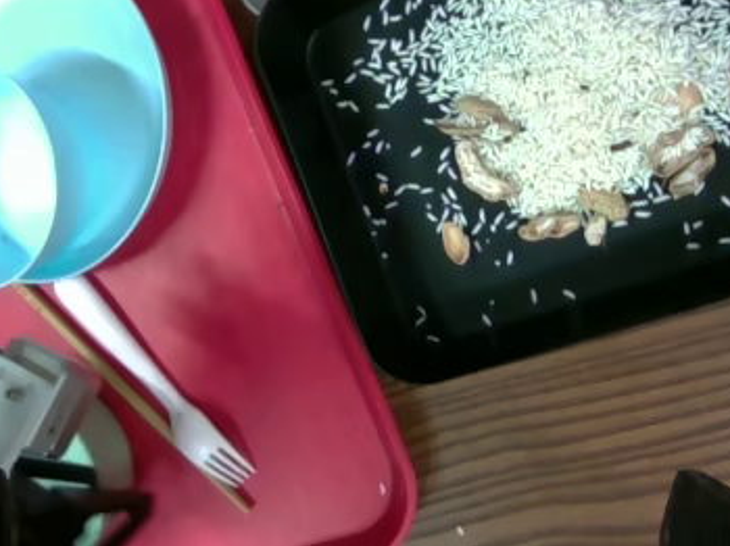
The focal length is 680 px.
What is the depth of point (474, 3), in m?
0.30
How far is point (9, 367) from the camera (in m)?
0.28
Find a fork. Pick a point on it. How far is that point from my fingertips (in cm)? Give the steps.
Where the fingertips would meet: pixel (335, 500), depth ≈ 9.5 cm
Fork: pixel (207, 449), depth ≈ 36.8 cm
Forward = object depth - fingertip depth = 36.8 - 9.5 = 27.3 cm
Right of the fingertips ≈ -7.0 cm
Down from the fingertips ≈ 7.2 cm
Distance = √(forward² + right² + down²) = √(27.3² + (-7.0)² + 7.2²) = 29.1 cm
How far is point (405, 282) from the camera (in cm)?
32.9
